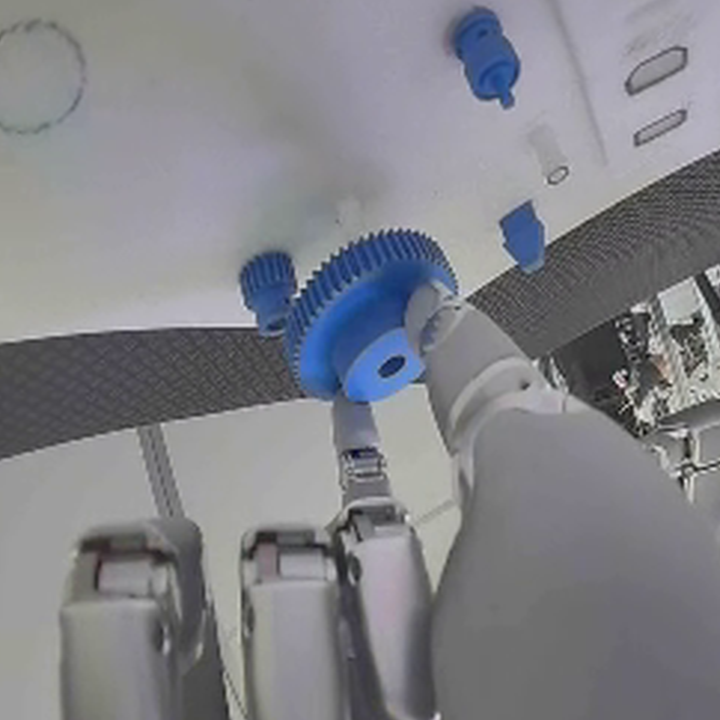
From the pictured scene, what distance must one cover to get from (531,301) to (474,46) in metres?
0.29

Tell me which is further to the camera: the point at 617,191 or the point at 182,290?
the point at 617,191

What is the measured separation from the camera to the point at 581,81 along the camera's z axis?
11.8cm

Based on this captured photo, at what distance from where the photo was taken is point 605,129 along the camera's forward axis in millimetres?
137

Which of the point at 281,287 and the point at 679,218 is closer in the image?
the point at 281,287

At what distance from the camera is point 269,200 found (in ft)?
0.46

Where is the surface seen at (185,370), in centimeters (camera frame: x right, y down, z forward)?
(-10.4, 0.1, 23.6)

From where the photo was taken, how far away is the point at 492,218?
0.20m

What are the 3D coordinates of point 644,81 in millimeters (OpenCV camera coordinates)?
(94, -88, 114)

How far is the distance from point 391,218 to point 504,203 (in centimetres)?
6.0

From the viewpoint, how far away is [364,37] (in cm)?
9.7

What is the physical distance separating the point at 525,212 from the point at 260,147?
0.13 meters

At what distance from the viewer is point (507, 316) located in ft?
1.25

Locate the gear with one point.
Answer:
(370, 307)

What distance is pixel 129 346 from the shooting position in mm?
185

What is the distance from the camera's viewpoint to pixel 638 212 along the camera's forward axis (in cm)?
24.0

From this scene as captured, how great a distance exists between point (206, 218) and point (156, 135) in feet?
0.12
